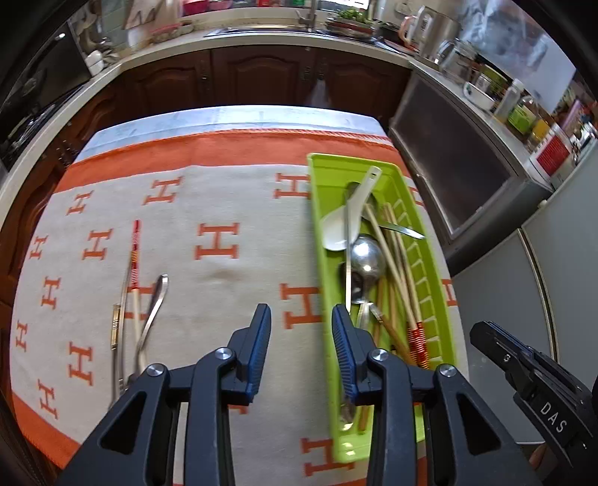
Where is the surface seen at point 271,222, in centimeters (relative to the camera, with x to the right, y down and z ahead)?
(-2.8, -3.4, 25.0)

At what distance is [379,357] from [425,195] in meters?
0.767

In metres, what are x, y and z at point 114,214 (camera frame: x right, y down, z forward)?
(-0.246, -0.053, 0.232)

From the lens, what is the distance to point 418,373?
0.067 m

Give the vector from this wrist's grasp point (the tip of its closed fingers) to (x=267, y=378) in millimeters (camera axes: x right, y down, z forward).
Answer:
(-26, 72, 45)

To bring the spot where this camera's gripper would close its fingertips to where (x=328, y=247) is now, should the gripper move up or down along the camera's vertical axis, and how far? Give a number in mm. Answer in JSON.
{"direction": "up", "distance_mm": 41}

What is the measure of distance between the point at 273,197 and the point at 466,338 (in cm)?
65.0

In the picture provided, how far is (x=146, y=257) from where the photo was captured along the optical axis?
0.213 m

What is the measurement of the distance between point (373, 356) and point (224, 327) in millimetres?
152

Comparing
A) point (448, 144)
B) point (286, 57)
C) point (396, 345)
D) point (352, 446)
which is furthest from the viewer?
point (286, 57)

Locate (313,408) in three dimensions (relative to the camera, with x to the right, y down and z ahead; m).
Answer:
(0.013, 0.134, 0.166)

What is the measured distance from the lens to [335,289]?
0.713 feet

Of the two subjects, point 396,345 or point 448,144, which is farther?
point 448,144

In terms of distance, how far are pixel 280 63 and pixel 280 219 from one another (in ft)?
2.324

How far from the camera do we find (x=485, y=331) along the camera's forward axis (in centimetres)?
11.5

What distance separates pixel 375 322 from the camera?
0.662 feet

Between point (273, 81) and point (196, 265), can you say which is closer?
point (196, 265)

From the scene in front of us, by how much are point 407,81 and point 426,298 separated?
2.999 ft

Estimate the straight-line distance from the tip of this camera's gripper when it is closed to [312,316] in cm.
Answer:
8.1

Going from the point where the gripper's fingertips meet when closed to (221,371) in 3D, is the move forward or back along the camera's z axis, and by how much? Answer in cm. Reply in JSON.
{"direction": "back", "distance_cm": 6.0}

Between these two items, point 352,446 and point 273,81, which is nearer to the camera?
point 352,446

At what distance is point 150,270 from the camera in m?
0.206

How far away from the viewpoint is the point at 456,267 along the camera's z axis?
616mm

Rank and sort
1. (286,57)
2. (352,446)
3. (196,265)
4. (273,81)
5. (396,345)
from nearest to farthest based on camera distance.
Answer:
1. (352,446)
2. (396,345)
3. (196,265)
4. (286,57)
5. (273,81)

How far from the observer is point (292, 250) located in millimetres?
237

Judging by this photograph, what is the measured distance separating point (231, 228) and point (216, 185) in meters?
0.071

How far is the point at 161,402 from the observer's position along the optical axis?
5.2 centimetres
